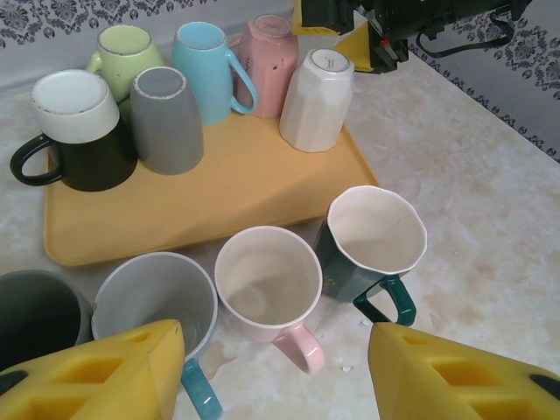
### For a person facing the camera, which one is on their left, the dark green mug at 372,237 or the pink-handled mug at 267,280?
the dark green mug

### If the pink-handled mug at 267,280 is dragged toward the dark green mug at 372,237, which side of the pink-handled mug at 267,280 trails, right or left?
left

